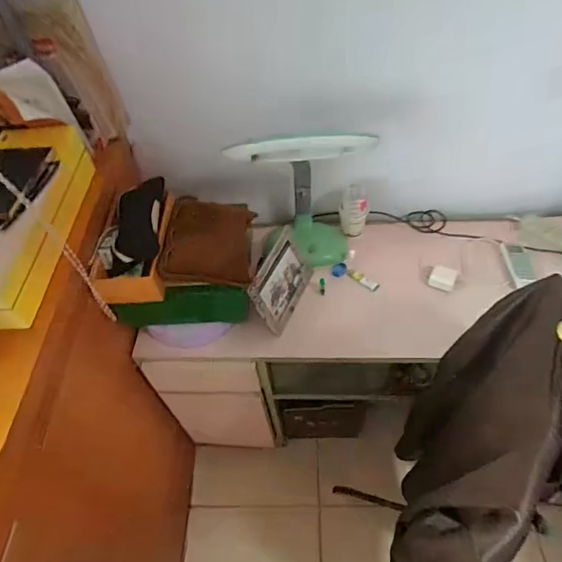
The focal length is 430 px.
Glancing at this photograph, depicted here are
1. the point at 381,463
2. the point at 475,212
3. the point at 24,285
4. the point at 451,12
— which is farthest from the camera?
the point at 381,463

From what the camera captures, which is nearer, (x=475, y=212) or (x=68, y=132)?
(x=68, y=132)

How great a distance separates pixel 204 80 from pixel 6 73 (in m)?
0.400

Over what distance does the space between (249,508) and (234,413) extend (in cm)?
27.4

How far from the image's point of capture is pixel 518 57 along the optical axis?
96.2 cm

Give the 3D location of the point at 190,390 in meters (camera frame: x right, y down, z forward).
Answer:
(-0.271, 0.328, 1.300)

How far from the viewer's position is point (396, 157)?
1.104 meters

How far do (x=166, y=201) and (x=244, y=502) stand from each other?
0.910 meters

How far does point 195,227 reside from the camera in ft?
2.734

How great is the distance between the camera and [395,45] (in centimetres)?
94.4

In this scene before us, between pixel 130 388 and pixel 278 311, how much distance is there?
375 millimetres

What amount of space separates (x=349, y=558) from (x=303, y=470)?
0.844ft

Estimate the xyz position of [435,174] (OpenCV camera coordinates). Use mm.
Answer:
(405, -279, 1137)

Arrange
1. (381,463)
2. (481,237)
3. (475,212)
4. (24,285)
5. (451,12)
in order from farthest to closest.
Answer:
1. (381,463)
2. (475,212)
3. (481,237)
4. (451,12)
5. (24,285)

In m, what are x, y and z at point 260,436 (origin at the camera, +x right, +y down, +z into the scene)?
(-0.062, 0.471, 1.314)

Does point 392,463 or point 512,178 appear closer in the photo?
point 512,178

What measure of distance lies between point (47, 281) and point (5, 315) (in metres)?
0.100

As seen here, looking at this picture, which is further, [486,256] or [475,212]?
[475,212]

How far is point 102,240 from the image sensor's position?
823 mm

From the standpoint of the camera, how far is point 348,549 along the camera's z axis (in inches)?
48.18

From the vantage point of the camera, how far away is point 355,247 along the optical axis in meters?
1.048

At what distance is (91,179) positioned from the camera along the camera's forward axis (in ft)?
2.706

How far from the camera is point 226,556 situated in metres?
1.225
